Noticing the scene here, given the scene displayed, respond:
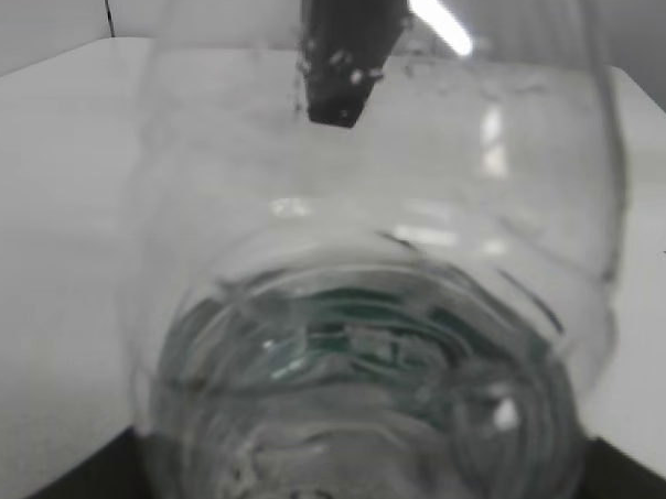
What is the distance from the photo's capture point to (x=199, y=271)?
0.818 ft

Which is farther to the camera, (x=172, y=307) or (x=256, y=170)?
(x=256, y=170)

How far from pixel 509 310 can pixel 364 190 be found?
0.410 feet

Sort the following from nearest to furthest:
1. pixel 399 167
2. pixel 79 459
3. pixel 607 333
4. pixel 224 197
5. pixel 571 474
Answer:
pixel 571 474 → pixel 79 459 → pixel 607 333 → pixel 224 197 → pixel 399 167

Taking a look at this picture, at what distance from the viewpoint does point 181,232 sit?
27.7 cm

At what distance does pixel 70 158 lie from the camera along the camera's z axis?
0.35 m

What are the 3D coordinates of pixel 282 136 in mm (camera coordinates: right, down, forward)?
(-36, -82, 391)

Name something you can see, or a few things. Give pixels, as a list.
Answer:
- bottle (372,351)

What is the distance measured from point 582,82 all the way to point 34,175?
0.49m

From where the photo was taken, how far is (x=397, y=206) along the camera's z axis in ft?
1.04

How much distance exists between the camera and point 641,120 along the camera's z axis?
16.97 inches

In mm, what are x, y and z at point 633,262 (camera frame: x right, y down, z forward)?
(144, 6, 260)

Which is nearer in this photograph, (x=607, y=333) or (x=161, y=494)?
(x=161, y=494)

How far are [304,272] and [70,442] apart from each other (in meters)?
0.11

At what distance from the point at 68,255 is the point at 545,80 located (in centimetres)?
46.2

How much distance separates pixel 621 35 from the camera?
57.8 cm

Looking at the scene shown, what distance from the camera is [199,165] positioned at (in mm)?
346

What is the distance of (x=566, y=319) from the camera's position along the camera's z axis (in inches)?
9.23
